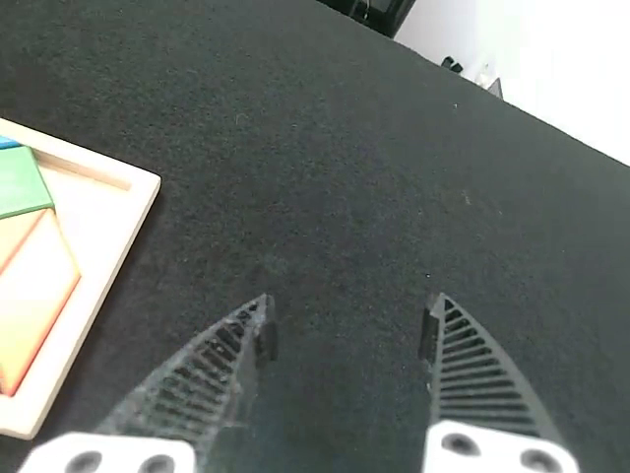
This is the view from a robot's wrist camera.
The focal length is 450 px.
which one closer to camera, the surface at [83, 311] or the surface at [501, 202]?
the surface at [83, 311]

Tell me how far into the scene the surface at [225, 204] sits, measured from the camera.
around 219 mm

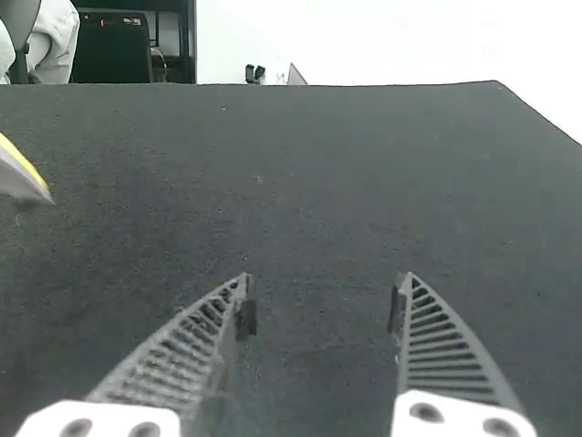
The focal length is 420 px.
which one closer to camera, the surface at [443, 96] or the surface at [219, 36]?
the surface at [443, 96]

Tell me how far into the scene the surface at [433, 190] sits, measured from the camera.
around 301 mm

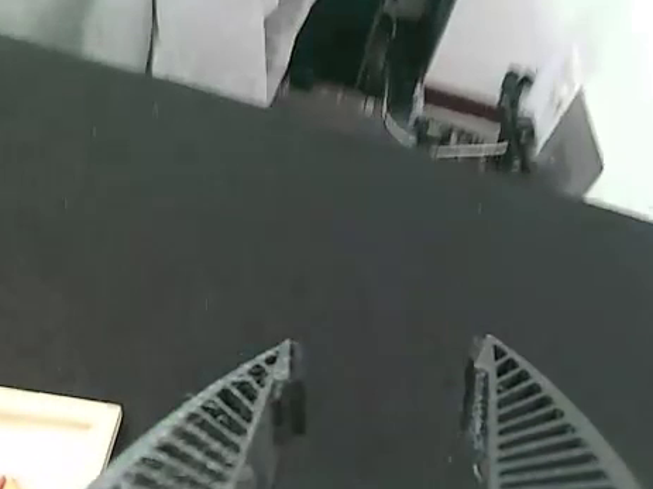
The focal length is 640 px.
which one closer to camera, the surface at [573, 112] or the surface at [215, 355]?
the surface at [215, 355]

Tell me how far into the scene the surface at [329, 199] sits, measured from the camera.
around 395 mm

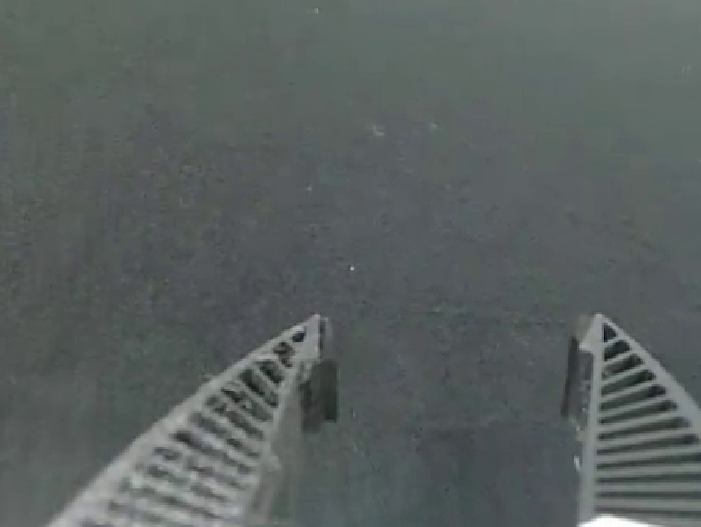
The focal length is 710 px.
which one closer to camera, the surface at [303, 294] or the surface at [671, 171]?
the surface at [303, 294]

Tell me how far into the scene the surface at [452, 82] sits, measured from the camera.
around 310 mm

